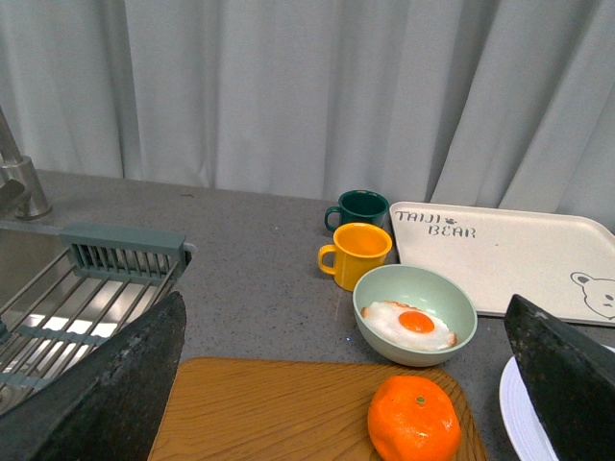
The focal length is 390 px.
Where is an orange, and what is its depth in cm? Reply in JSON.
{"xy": [413, 419], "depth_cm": 29.7}
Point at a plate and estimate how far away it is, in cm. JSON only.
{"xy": [519, 418], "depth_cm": 34.5}
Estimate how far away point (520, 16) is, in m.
0.508
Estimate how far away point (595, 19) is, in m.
0.493
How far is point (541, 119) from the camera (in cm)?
59.3
